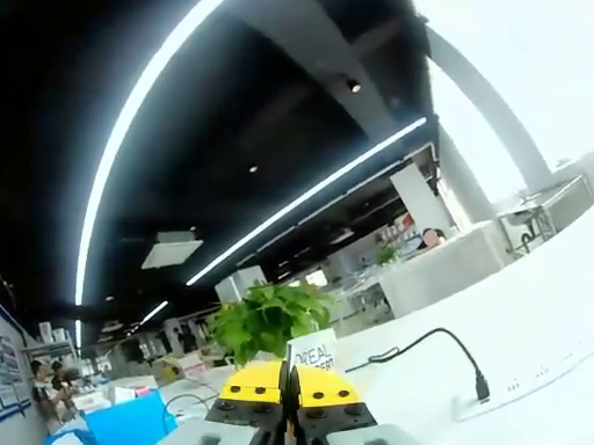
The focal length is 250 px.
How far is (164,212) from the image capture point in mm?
3047

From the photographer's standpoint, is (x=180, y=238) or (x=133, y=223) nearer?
(x=133, y=223)

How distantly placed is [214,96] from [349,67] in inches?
55.26

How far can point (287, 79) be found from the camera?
2.115m

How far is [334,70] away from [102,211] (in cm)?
312.7

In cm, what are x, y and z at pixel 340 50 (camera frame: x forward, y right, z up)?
(195.9, 41.0, 170.6)

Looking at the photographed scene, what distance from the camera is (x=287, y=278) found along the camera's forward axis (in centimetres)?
525.0

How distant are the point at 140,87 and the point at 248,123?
4.331 ft

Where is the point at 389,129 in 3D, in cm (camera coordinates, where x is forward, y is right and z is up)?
(343.9, 140.8, 147.2)

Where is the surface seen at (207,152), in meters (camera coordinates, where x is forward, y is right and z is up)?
(2.548, -0.997, 0.798)

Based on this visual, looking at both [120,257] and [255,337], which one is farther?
[120,257]

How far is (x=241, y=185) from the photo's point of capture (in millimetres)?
3333

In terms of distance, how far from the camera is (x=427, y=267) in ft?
2.758

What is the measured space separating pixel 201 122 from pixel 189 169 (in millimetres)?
688

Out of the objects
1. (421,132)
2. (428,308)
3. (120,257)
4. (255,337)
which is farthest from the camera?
(421,132)

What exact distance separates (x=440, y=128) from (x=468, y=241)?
3.787 m

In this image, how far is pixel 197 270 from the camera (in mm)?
4775

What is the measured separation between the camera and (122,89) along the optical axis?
1361 millimetres

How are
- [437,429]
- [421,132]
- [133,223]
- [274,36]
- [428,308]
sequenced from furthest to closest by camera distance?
[421,132], [133,223], [274,36], [428,308], [437,429]

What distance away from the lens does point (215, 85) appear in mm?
1854

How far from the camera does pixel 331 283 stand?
5.024 meters

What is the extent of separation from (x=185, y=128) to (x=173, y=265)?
10.345 ft

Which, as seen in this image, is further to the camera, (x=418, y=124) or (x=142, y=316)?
(x=142, y=316)
